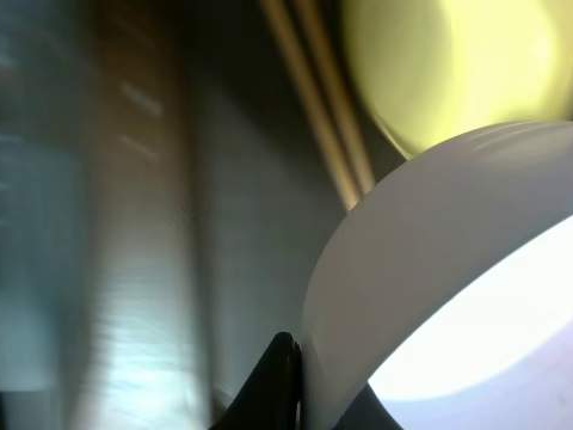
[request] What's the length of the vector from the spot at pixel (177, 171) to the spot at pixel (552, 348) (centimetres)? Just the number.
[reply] 17.4
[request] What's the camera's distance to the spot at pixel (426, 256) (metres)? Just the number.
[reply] 0.061
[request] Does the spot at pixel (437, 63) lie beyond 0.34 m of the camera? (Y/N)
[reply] N.
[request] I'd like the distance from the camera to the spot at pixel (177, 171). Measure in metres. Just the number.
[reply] 0.201
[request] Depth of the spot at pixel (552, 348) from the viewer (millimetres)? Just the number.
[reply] 114
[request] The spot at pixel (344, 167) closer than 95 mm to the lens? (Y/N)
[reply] N.
